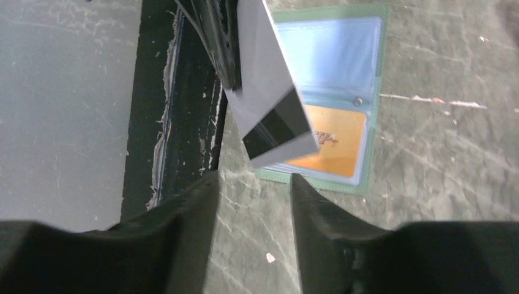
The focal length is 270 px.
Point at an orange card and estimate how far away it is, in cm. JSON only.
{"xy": [338, 124], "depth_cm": 22.4}
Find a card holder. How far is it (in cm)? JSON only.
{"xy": [332, 37], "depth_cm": 22.9}
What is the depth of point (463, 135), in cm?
20.4
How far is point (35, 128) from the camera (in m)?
0.38
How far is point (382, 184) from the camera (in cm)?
22.6
